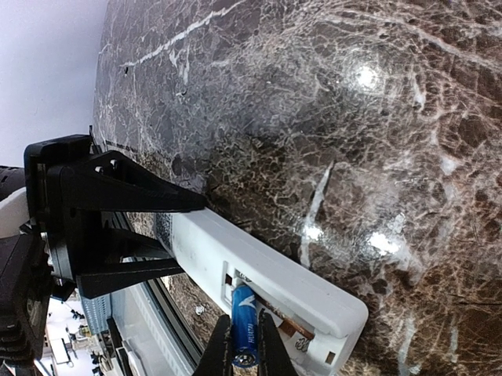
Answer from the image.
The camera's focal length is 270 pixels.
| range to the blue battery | 91 mm |
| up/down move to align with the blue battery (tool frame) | 4 mm up |
